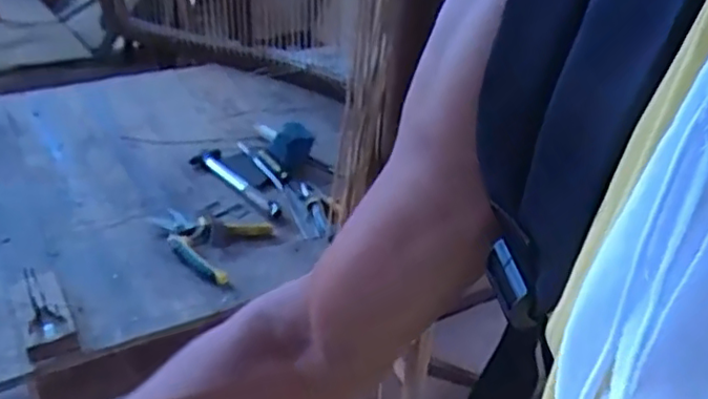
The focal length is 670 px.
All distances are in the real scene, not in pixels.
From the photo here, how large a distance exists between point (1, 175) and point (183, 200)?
32.1cm

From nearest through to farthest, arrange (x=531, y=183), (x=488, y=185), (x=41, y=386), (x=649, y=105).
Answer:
(x=649, y=105) → (x=531, y=183) → (x=488, y=185) → (x=41, y=386)

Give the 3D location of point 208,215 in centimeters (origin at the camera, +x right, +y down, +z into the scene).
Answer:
(-20.9, 2.3, 96.7)

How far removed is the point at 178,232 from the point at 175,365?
52.0cm

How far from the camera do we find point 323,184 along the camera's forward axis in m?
1.04

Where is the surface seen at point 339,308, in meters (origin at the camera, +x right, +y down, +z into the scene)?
(-0.007, 0.057, 0.356)

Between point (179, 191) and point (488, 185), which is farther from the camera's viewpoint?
point (179, 191)

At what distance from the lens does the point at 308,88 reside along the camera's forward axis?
4.282 ft

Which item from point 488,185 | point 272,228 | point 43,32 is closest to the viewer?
point 488,185

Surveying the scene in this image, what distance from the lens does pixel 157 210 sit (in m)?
1.00

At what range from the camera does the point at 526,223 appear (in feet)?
0.78

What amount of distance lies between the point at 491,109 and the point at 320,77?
112.0 centimetres

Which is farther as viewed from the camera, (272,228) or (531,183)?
(272,228)

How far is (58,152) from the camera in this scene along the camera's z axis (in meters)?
1.14

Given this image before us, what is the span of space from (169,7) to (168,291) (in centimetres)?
106.0

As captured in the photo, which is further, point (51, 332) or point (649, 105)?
point (51, 332)

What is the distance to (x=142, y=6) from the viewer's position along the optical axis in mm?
2079

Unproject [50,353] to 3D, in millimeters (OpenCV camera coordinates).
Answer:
(-337, 171, 751)

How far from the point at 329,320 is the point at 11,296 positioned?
0.61 metres

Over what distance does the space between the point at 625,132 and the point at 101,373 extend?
2.414ft

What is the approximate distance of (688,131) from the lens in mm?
160

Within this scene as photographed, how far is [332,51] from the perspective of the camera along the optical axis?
1.36 meters

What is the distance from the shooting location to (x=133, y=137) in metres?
1.16
